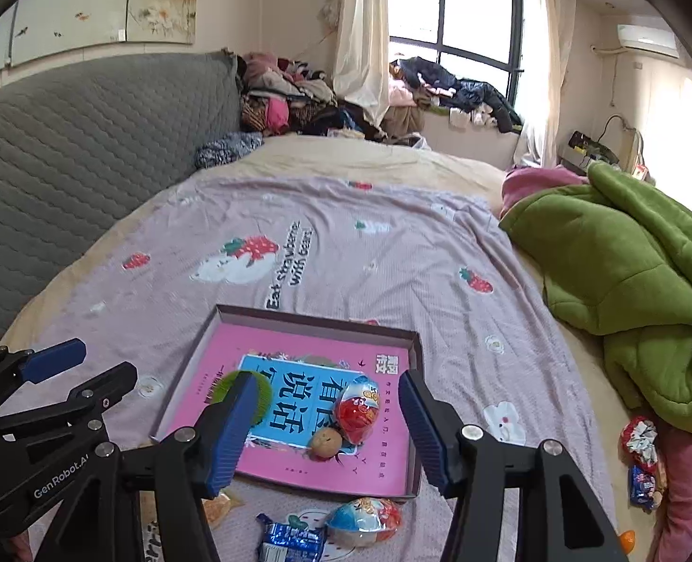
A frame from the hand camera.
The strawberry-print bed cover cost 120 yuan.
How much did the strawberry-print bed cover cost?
120 yuan

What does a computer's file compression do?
It reduces the amount of storage space that files take up.

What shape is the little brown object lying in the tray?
Round

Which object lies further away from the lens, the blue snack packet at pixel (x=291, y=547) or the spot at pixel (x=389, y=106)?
the spot at pixel (x=389, y=106)

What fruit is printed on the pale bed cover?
The bed cover has red strawberries printed on it.

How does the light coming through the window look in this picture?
Very bright and washed out

